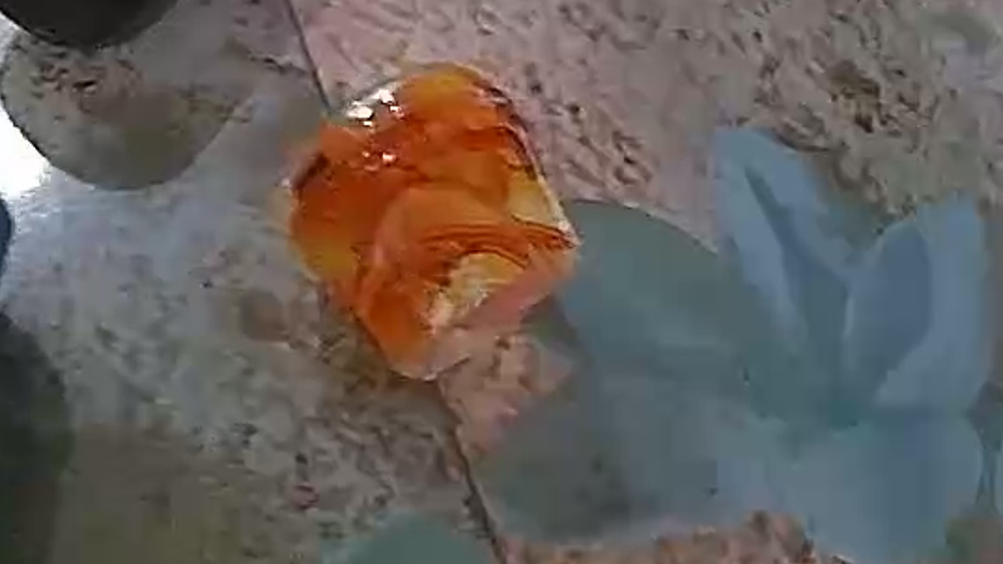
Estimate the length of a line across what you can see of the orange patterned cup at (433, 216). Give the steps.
Real size ~ 6.2 cm
Edge pixels: (319, 283), (537, 157)
Size in pixels = sqrt((537 - 319)**2 + (283 - 157)**2) = 252 px
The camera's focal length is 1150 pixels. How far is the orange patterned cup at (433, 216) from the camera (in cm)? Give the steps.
Distance = focal length * real size / size in pixels = 1150 * 6.2 / 252 = 28.3 cm
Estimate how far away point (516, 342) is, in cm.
32.1
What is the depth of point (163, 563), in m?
0.276
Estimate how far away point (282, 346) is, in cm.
30.8
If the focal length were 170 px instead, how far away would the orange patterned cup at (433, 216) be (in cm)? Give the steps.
Distance = focal length * real size / size in pixels = 170 * 6.2 / 252 = 4.2 cm
